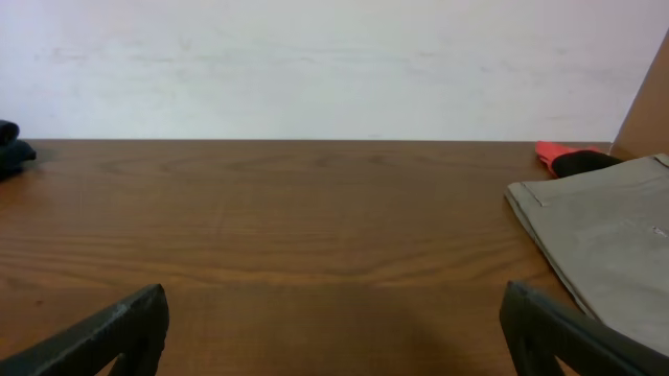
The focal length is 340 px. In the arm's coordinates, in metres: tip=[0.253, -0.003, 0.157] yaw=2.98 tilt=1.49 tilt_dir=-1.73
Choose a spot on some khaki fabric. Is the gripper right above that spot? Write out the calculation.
Khaki fabric: pixel (593, 214)
Where the gripper would land: below the image
Offset right in the image ≈ 0.297 m
Offset up in the image ≈ 0.257 m
Image right, in the arm's axes = (cos(yaw), sin(yaw)) = (cos(2.98), sin(2.98)) = (-0.987, 0.161)
Image up, in the arm's axes = (-sin(yaw), cos(yaw)) = (-0.161, -0.987)
Move = offset right * image right + offset up * image up = 0.297 * (-0.987, 0.161) + 0.257 * (-0.161, -0.987) = (-0.335, -0.206) m
New position = tip + move = (0.253, -0.003) + (-0.335, -0.206) = (-0.082, -0.209) m
Length of the move = sqrt((-0.335)^2 + (-0.206)^2) = 0.393 m
Lined up (within 0.02 m)? 0.393 >= 0.02, so no
